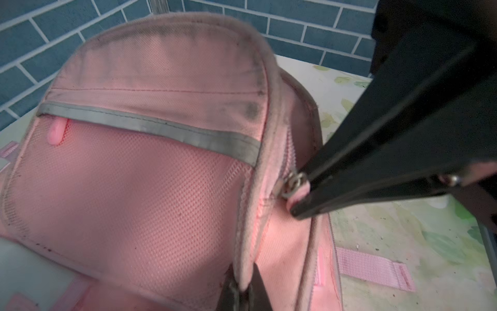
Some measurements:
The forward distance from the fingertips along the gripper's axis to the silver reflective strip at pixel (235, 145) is 1.0 centimeters.
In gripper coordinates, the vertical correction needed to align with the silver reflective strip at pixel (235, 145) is 6.1 centimeters up.
